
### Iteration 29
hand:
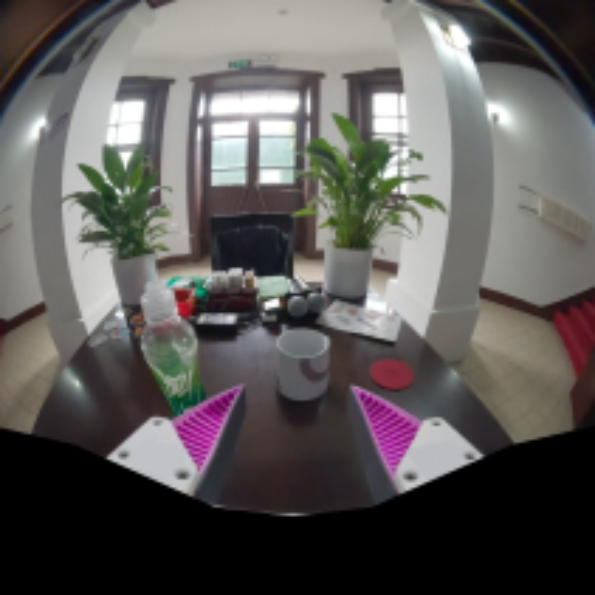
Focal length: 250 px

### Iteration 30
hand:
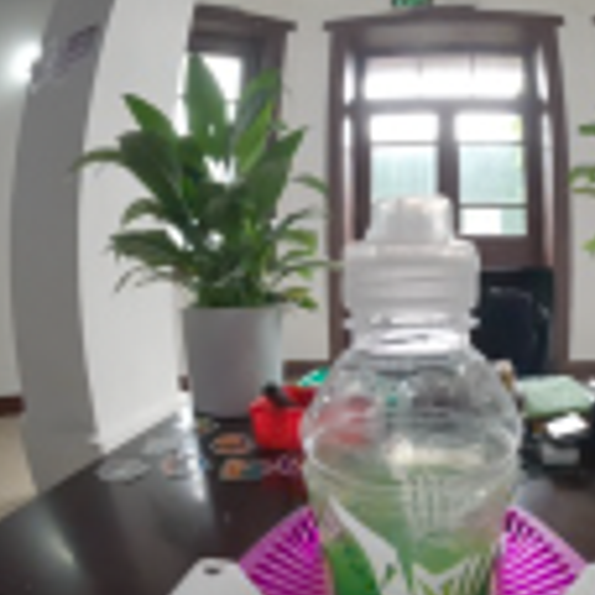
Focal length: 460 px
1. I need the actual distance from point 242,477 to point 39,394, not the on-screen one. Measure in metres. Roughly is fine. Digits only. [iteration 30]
1.20
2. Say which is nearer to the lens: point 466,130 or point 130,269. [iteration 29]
point 130,269
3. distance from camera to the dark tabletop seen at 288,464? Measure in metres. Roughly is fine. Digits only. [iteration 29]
0.28
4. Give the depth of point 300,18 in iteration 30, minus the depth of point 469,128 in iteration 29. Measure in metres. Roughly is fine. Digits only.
2.73
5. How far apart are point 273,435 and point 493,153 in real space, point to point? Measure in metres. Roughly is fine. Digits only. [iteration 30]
3.60
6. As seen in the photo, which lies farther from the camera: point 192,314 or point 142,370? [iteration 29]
point 192,314
